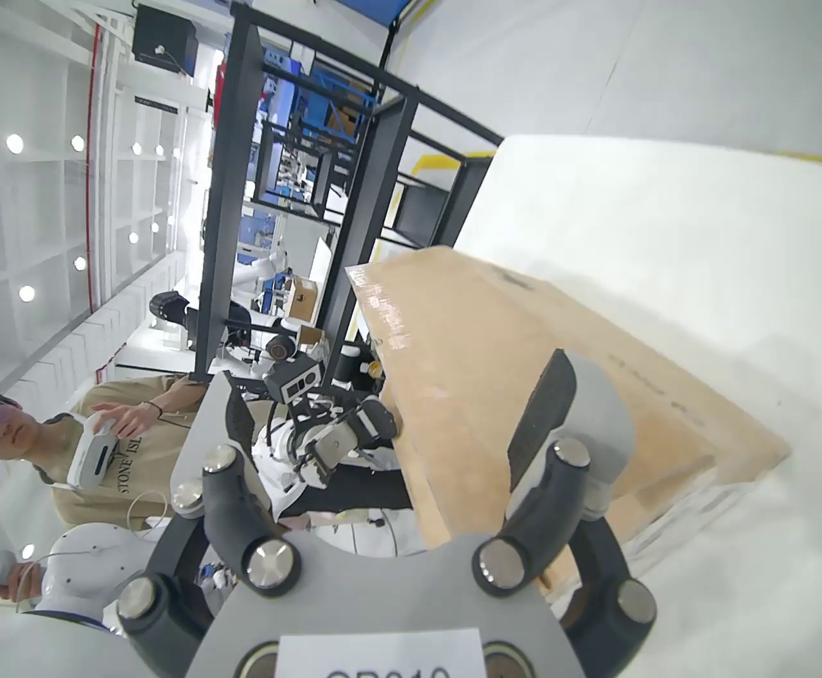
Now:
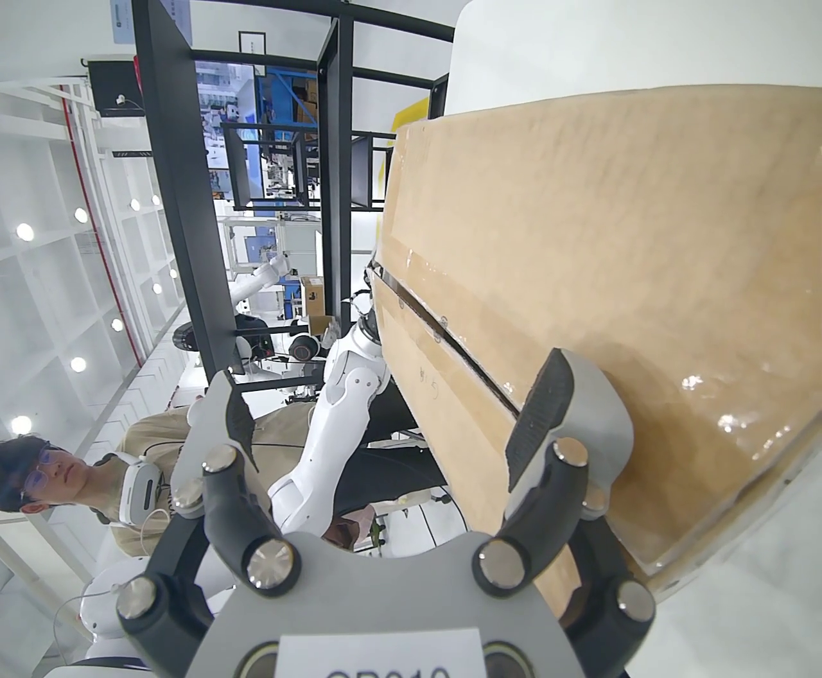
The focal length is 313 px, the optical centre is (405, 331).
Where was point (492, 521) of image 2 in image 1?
hidden
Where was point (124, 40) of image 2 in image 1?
out of view
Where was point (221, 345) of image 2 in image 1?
[213, 332]
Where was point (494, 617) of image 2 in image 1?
on the gripper
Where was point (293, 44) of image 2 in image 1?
hidden
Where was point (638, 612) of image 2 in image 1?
on the gripper
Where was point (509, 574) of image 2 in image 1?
on the gripper
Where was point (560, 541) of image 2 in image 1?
on the gripper
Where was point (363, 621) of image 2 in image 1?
on the gripper
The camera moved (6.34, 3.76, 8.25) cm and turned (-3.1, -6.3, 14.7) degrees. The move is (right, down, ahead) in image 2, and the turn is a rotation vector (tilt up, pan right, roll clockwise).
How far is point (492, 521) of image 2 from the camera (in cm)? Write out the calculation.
In image 1: hidden, so can't triangulate
Depth by eye ≈ 17.1 cm
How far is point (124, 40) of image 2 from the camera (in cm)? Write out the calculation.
In image 1: out of view, so can't triangulate
Depth by eye ≈ 241.5 cm
